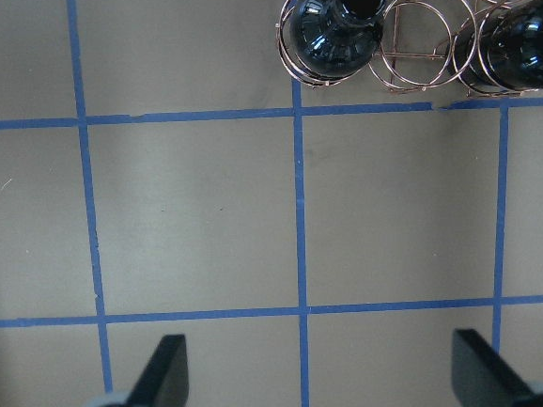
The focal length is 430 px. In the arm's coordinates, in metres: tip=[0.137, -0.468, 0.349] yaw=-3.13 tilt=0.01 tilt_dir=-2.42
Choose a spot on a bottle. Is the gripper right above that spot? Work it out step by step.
Bottle: at (336, 16)
Spot straight below the gripper: (293, 204)
Error right in the picture ≈ 0.022 m
Error up in the picture ≈ 0.148 m
Picture right, in the arm's axes = (cos(yaw), sin(yaw)) = (cos(-3.13), sin(-3.13)) = (-1.000, -0.012)
Picture up, in the arm's axes = (-sin(yaw), cos(yaw)) = (0.012, -1.000)
Move = error right · picture right + error up · picture up = 0.022 · (-1.000, -0.012) + 0.148 · (0.012, -1.000) = (-0.020, -0.148) m
Goal = tip + move = (0.137, -0.468) + (-0.020, -0.148) = (0.117, -0.616) m
Distance to move = √((-0.020)² + (-0.148)²) = 0.149 m
Lined up (within 0.02 m)? 0.149 ≥ 0.02, so no
